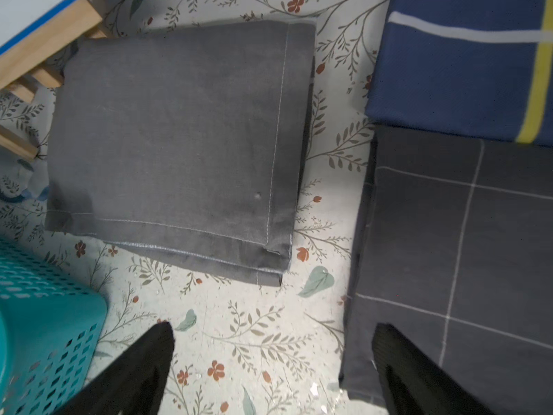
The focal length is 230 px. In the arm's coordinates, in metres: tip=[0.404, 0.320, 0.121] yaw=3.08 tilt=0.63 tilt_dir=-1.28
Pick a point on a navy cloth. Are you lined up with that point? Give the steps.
Navy cloth: at (473, 72)
Spot straight below the gripper: (308, 283)
Error right in the picture ≈ 0.122 m
Error up in the picture ≈ 0.146 m
Picture right, in the arm's axes = (cos(yaw), sin(yaw)) = (cos(3.08), sin(3.08)) = (-0.998, 0.062)
Picture up, in the arm's axes = (-sin(yaw), cos(yaw)) = (-0.062, -0.998)
Move = error right × picture right + error up × picture up = 0.122 × (-0.998, 0.062) + 0.146 × (-0.062, -0.998) = (-0.131, -0.138) m
Target = tip + move = (0.404, 0.320) + (-0.131, -0.138) = (0.273, 0.182) m
Distance to move = √((-0.131)² + (-0.138)²) = 0.190 m
Lined up (within 0.02 m)? 0.190 ≥ 0.02, so no
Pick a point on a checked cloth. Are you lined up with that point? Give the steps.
Checked cloth: at (492, 251)
Spot straight below the gripper: (308, 283)
Error right in the picture ≈ 0.124 m
Error up in the picture ≈ 0.029 m
Picture right, in the arm's axes = (cos(yaw), sin(yaw)) = (cos(3.08), sin(3.08)) = (-0.998, 0.062)
Picture up, in the arm's axes = (-sin(yaw), cos(yaw)) = (-0.062, -0.998)
Move = error right × picture right + error up × picture up = 0.124 × (-0.998, 0.062) + 0.029 × (-0.062, -0.998) = (-0.126, -0.021) m
Target = tip + move = (0.404, 0.320) + (-0.126, -0.021) = (0.278, 0.299) m
Distance to move = √((-0.126)² + (-0.021)²) = 0.128 m
Lined up (within 0.02 m)? 0.128 ≥ 0.02, so no
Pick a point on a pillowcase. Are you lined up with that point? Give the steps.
Pillowcase: at (176, 143)
Spot straight below the gripper: (308, 283)
Error right in the picture ≈ -0.098 m
Error up in the picture ≈ 0.105 m
Picture right, in the arm's axes = (cos(yaw), sin(yaw)) = (cos(3.08), sin(3.08)) = (-0.998, 0.062)
Picture up, in the arm's axes = (-sin(yaw), cos(yaw)) = (-0.062, -0.998)
Move = error right × picture right + error up × picture up = -0.098 × (-0.998, 0.062) + 0.105 × (-0.062, -0.998) = (0.091, -0.111) m
Target = tip + move = (0.404, 0.320) + (0.091, -0.111) = (0.495, 0.209) m
Distance to move = √(0.091² + (-0.111)²) = 0.144 m
Lined up (within 0.02 m)? 0.144 ≥ 0.02, so no
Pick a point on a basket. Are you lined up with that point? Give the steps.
Basket: at (25, 323)
Spot straight below the gripper: (308, 283)
Error right in the picture ≈ -0.189 m
Error up in the picture ≈ -0.021 m
Picture right, in the arm's axes = (cos(yaw), sin(yaw)) = (cos(3.08), sin(3.08)) = (-0.998, 0.062)
Picture up, in the arm's axes = (-sin(yaw), cos(yaw)) = (-0.062, -0.998)
Move = error right × picture right + error up × picture up = -0.189 × (-0.998, 0.062) + (-0.021) × (-0.062, -0.998) = (0.190, 0.009) m
Target = tip + move = (0.404, 0.320) + (0.190, 0.009) = (0.594, 0.329) m
Distance to move = √(0.190² + 0.009²) = 0.190 m
Lined up (within 0.02 m)? 0.190 ≥ 0.02, so no
